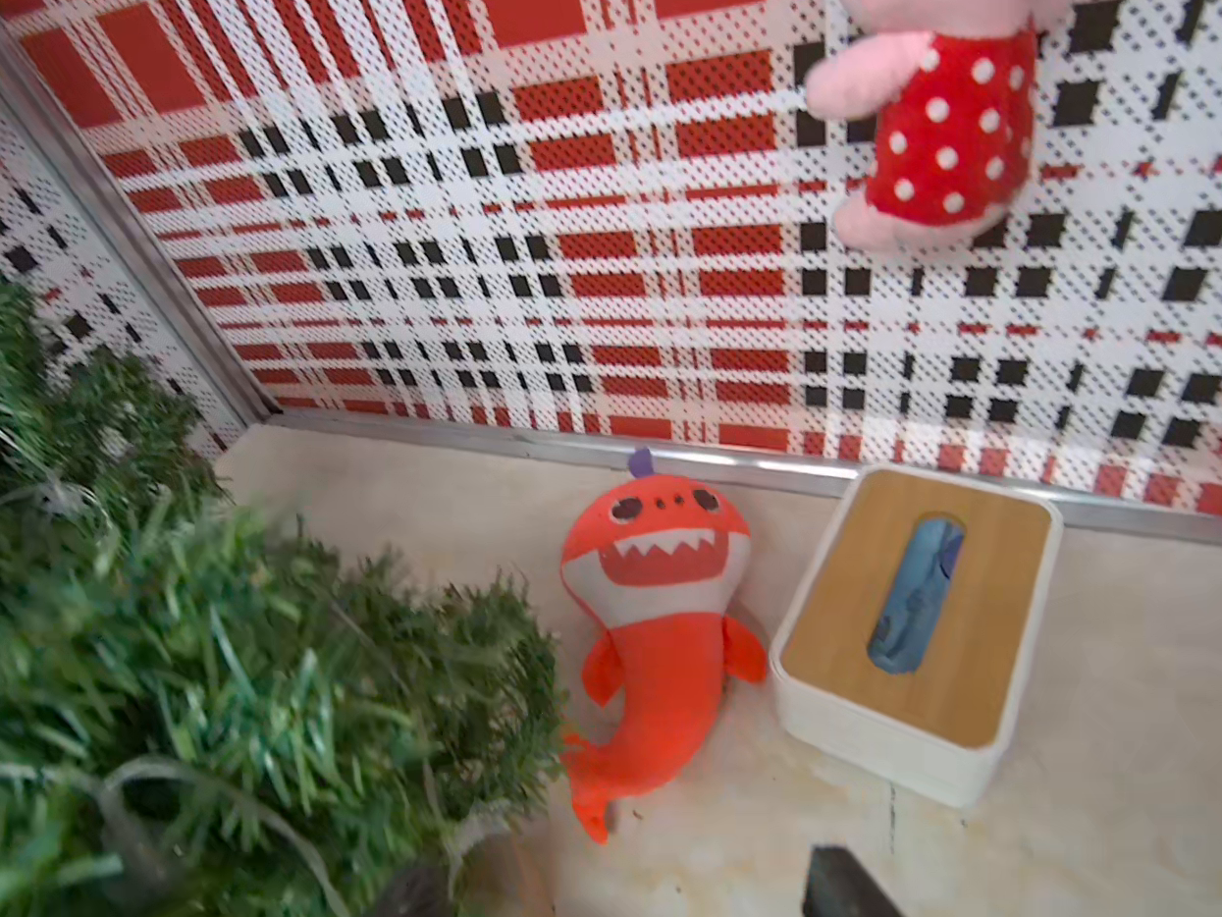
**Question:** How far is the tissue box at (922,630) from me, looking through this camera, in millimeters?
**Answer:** approximately 377 millimeters

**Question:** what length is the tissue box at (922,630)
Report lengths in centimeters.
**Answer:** approximately 18.6 centimeters

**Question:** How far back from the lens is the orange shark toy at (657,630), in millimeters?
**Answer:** approximately 400 millimeters

